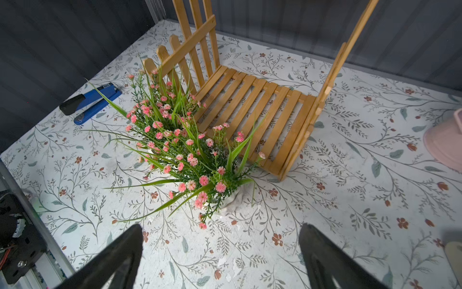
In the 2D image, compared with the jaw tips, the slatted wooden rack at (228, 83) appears higher.
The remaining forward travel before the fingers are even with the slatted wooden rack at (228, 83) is 43 centimetres.
